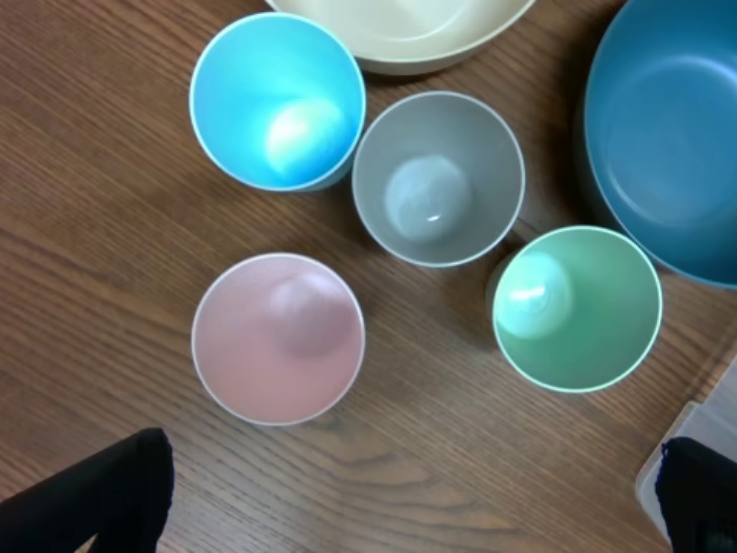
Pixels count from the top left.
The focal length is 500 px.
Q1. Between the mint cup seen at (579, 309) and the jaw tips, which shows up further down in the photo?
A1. The jaw tips.

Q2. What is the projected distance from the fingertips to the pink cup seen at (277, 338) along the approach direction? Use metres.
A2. ~0.176 m.

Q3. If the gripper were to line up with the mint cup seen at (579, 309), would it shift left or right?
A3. Right.

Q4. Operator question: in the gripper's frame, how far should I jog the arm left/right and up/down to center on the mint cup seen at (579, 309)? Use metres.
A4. 0.095 m to the right, then 0.076 m down.

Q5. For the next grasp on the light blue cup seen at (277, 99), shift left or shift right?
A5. Left.

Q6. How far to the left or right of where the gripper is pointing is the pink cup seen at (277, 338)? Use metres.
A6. 0.084 m to the left.

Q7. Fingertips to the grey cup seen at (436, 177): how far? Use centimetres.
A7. ~22.6 cm.

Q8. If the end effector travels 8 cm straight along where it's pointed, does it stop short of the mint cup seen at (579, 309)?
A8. Yes.

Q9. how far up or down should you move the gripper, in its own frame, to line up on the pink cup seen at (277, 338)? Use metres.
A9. 0.088 m down.

